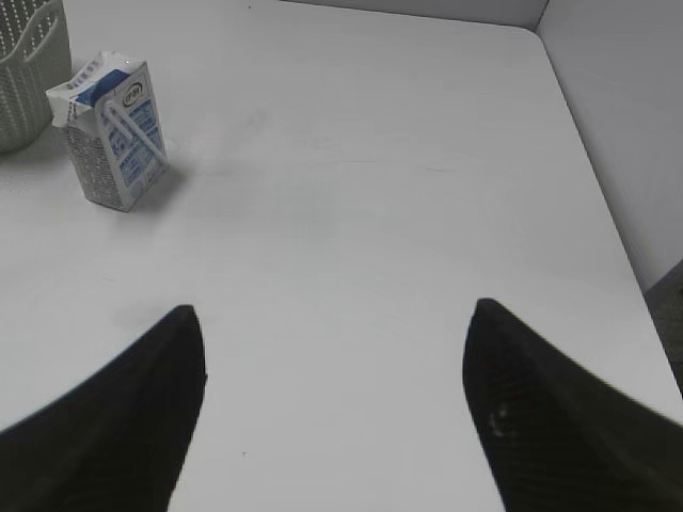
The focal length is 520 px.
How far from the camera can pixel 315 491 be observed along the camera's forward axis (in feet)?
1.025

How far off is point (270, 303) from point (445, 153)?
24.1 centimetres

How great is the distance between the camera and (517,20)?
70.5cm

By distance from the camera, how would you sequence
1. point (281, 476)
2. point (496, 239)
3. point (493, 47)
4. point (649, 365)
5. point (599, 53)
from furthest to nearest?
point (493, 47), point (599, 53), point (496, 239), point (649, 365), point (281, 476)

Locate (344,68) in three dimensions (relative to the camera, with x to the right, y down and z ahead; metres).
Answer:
(0.000, -0.188, 0.589)

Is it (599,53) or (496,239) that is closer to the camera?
(496,239)

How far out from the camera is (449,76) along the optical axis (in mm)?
603

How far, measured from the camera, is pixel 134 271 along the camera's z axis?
39.4cm

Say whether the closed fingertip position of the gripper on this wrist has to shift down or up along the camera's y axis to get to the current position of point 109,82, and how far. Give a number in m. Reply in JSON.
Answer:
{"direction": "up", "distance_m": 0.131}

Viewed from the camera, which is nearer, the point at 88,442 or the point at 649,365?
the point at 88,442

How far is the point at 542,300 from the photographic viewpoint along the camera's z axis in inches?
16.49

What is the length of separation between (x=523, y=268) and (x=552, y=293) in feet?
0.099

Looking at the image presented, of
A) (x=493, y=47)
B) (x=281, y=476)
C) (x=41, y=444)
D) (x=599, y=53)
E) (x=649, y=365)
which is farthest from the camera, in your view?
(x=493, y=47)

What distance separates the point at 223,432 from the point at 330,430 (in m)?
0.067

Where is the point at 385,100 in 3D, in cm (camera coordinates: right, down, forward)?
(4.5, -14.5, 56.0)

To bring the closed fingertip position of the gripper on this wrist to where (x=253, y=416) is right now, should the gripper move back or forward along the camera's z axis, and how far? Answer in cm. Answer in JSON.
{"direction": "forward", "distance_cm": 21.5}

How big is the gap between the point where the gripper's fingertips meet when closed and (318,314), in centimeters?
26.9

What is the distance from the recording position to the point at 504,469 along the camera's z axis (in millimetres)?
102

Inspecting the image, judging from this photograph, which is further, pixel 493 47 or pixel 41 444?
pixel 493 47

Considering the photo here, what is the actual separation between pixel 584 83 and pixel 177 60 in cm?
44.4

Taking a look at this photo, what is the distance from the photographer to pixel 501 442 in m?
0.102

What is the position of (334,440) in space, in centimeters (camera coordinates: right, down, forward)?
(-0.6, 12.9, 33.3)

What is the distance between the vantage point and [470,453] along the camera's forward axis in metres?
0.337

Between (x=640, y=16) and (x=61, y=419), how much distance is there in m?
0.573

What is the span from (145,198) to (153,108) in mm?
76

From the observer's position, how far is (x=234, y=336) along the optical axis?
0.369 meters

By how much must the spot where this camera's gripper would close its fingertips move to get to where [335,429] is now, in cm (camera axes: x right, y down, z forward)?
(-0.4, 9.8, 21.5)
